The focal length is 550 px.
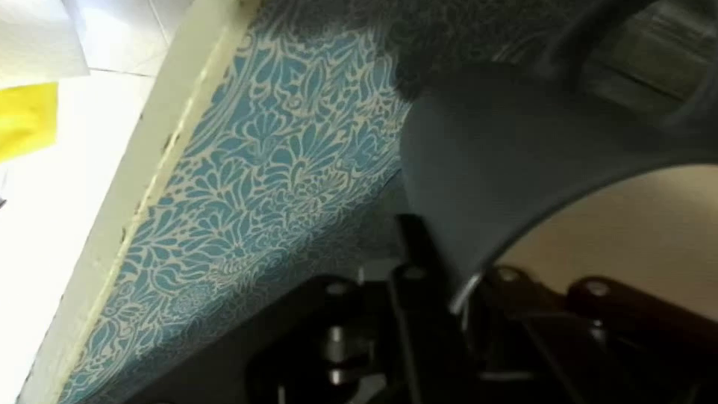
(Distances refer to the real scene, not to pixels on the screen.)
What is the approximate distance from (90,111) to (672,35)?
20.47 inches

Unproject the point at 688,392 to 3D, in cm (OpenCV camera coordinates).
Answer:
(6.1, 3.6, 10.6)

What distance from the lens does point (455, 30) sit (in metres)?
0.25

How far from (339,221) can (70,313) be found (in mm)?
134

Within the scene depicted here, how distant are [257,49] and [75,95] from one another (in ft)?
1.46

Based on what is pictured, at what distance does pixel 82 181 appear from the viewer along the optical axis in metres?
0.61

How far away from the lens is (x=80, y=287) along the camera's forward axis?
0.689 feet

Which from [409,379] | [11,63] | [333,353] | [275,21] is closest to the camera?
[409,379]

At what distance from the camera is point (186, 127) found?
17.9cm

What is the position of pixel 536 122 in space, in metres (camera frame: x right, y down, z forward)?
(0.054, -0.024, 0.169)

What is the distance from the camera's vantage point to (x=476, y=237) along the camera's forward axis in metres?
0.14

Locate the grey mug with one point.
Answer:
(503, 140)

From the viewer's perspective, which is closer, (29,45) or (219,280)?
(219,280)

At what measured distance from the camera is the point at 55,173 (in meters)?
0.58

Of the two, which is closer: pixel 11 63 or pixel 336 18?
pixel 336 18

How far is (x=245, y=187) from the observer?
0.719 ft

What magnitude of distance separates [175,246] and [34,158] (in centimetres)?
43.2

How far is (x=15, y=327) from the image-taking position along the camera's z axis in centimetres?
69.7
